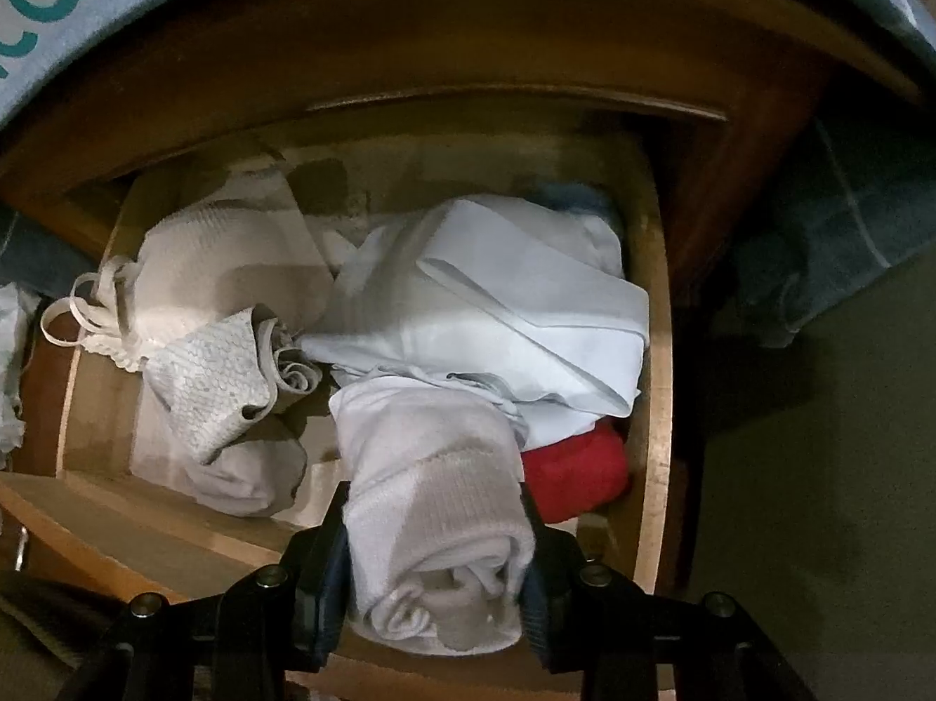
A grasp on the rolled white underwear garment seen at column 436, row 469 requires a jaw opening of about 43mm.
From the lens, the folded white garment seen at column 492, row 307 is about 163mm away.
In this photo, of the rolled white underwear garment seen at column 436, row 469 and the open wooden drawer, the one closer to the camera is the rolled white underwear garment.
